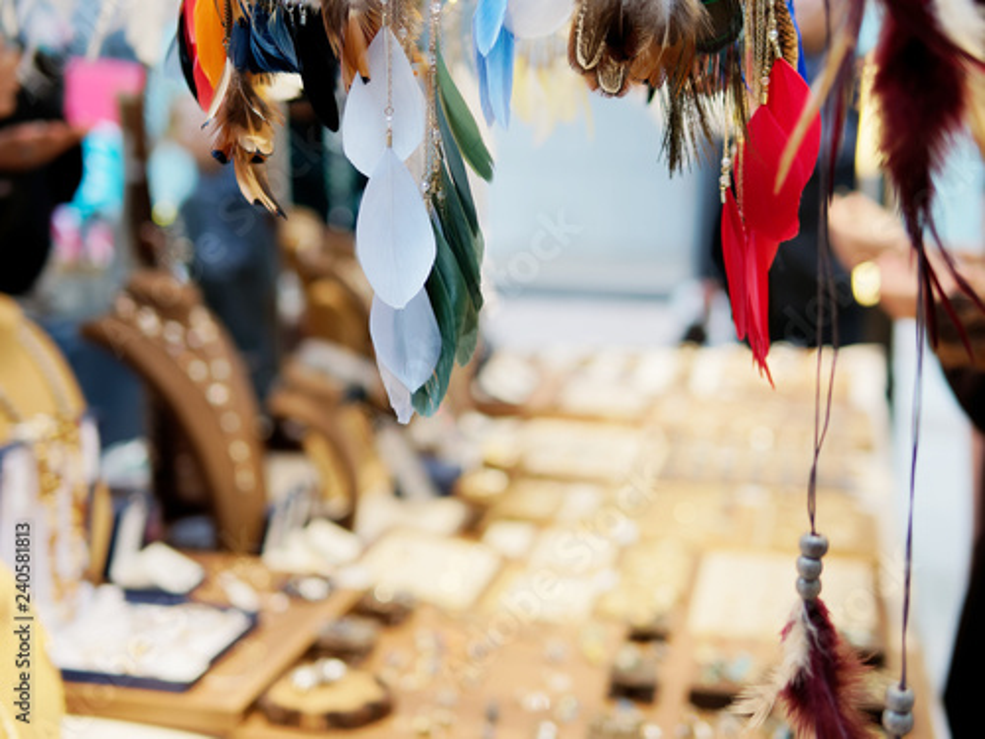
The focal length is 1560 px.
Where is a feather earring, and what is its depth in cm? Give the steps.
Pixel: (765, 200)
Opposite edges: (761, 369), (785, 62)
Apparent size = √((785 − 761)² + (369 − 62)²) = 308 px
Physical size ≈ 10.5 cm
Depth = focal length × physical size / apparent size = 1560 × 10.5 / 308 = 53.2 cm
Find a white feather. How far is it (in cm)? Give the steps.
Pixel: (394, 233)
Opposite edges: (389, 148), (400, 306)
Apparent size = √((400 − 389)² + (306 − 148)²) = 158 px
Physical size ≈ 5.3 cm
Depth = focal length × physical size / apparent size = 1560 × 5.3 / 158 = 52.3 cm
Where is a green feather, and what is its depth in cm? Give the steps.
Pixel: (446, 324)
Opposite edges: (432, 414), (440, 227)
Apparent size = √((440 − 432)² + (414 − 227)²) = 187 px
Physical size ≈ 6.5 cm
Depth = focal length × physical size / apparent size = 1560 × 6.5 / 187 = 54.2 cm
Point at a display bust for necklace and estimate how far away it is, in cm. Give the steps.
Pixel: (196, 393)
Opposite edges: (136, 274), (259, 542)
Apparent size = √((259 − 136)² + (542 − 274)²) = 295 px
Physical size ≈ 20.0 cm
Depth = focal length × physical size / apparent size = 1560 × 20.0 / 295 = 105.8 cm
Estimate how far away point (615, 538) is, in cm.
103.4
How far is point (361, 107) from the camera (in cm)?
52.8
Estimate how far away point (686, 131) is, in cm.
53.4
